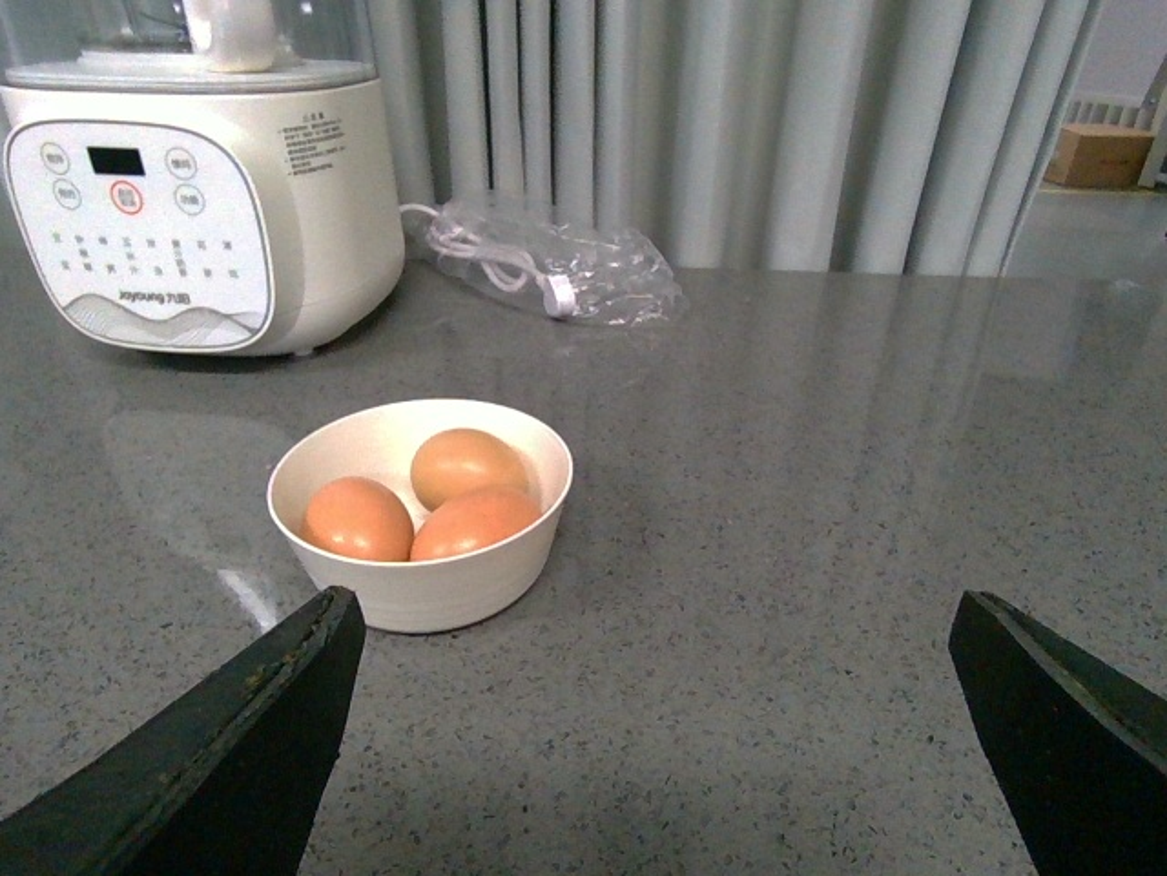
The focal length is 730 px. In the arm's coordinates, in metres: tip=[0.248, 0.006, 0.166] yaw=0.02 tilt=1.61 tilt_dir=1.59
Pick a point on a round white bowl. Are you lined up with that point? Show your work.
Round white bowl: pixel (434, 594)
Going straight down, the gripper lands: below the image
Offset right in the image ~ -0.062 m
Offset up in the image ~ 0.121 m
Image right, in the arm's axes = (cos(yaw), sin(yaw)) = (cos(0.02), sin(0.02)) = (1.000, 0.020)
Image up, in the arm's axes = (-sin(yaw), cos(yaw)) = (-0.020, 1.000)
Move = offset right * image right + offset up * image up = -0.062 * (1.000, 0.020) + 0.121 * (-0.020, 1.000) = (-0.064, 0.120) m
New position = tip + move = (0.248, 0.006) + (-0.064, 0.120) = (0.184, 0.126) m
Length of the move = sqrt((-0.064)**2 + 0.120**2) = 0.136 m
Lined up (within 0.02 m)? 0.136 >= 0.02, so no
